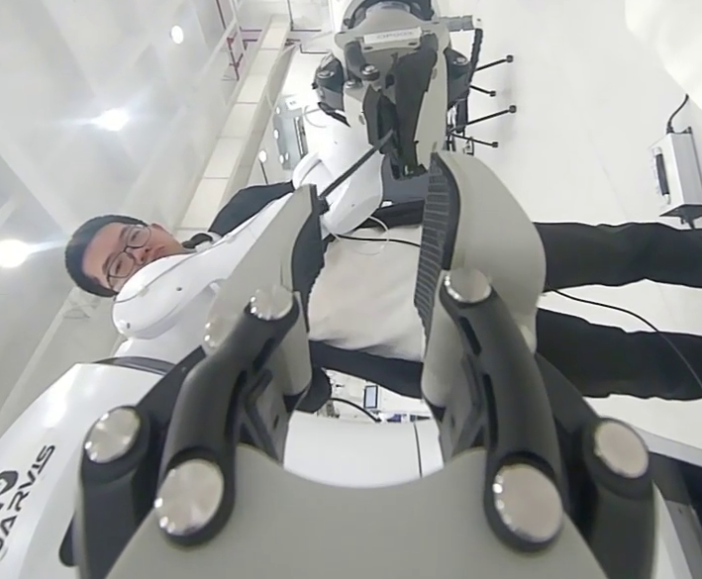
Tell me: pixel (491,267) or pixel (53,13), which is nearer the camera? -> pixel (491,267)
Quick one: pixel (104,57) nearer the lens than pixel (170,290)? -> no
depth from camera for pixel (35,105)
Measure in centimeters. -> 344
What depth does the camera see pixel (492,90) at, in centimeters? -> 343
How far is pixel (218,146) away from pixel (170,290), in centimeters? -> 538
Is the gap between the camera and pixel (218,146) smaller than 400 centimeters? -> no
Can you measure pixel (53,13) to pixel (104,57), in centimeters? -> 54
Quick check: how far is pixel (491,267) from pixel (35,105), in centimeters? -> 453
